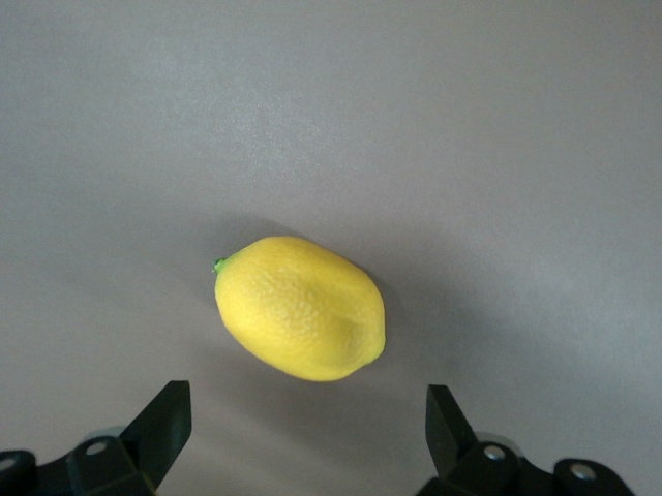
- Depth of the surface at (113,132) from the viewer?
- 8.7 inches.
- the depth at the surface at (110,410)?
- 9.4 inches.
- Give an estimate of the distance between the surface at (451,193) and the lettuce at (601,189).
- Lettuce not found.
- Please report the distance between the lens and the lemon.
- 7.0 inches.
